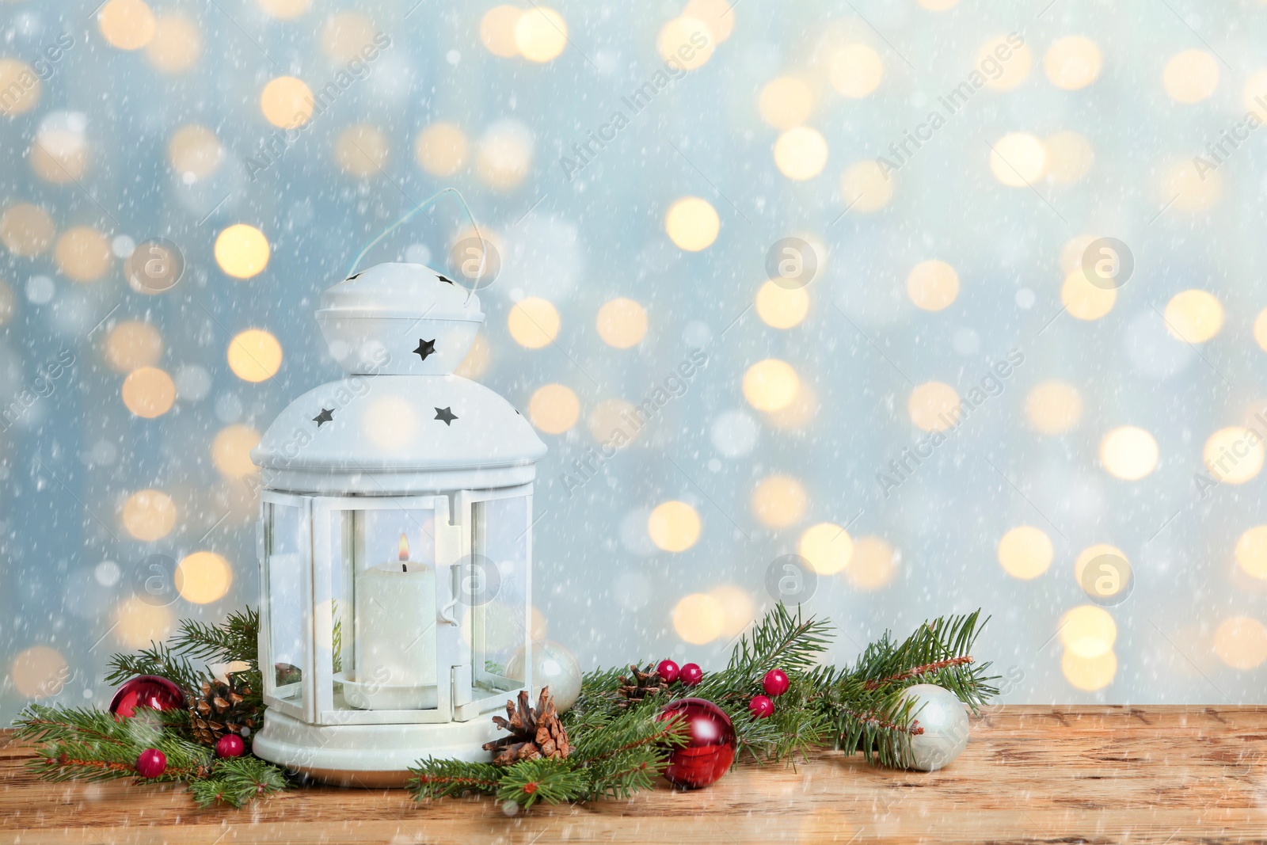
Give me the range from the camera to the red christmas ball ornament located at 700,743. Measure in centimeters. Use a full sentence. The scene depth at the red christmas ball ornament located at 700,743 is 79.6cm.
Does the camera see the spot at 802,59 at a greater distance than the white christmas lantern located at 393,541? Yes or no? yes
How far is the lit white candle located at 397,623 located from the pine cone located at 530,731 in centimeters? Use a full sentence. As the crow flies, the lit white candle located at 397,623 to the pine cone located at 530,731 is 8.6cm.
How much distance lies between the red christmas ball ornament located at 700,743 and the spot at 49,378, point to point in centimeters? Use a full sentence. The spot at 49,378 lies at a distance from the red christmas ball ornament located at 700,743 of about 45.3cm.
Quick one: depth of the pine cone located at 530,731 in centimeters? Use a full sentence. From the viewpoint of this photo, the pine cone located at 530,731 is 78.9cm away.
